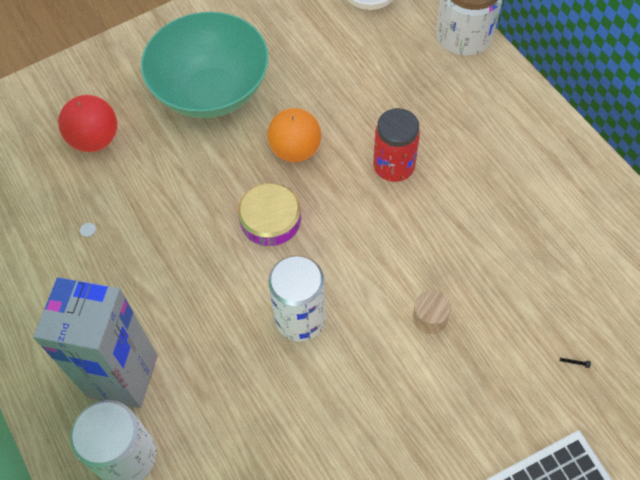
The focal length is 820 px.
1. Which is more close to camera, the cylinder seen at 431,312 or the box seen at 97,341?
A) the cylinder
B) the box
B)
2. The can seen at 113,442: more than 47 in from the lens or not?
A) Yes
B) No
B)
3. depth of pixel 385,113
A) 24.6 in
B) 43.1 in
B)
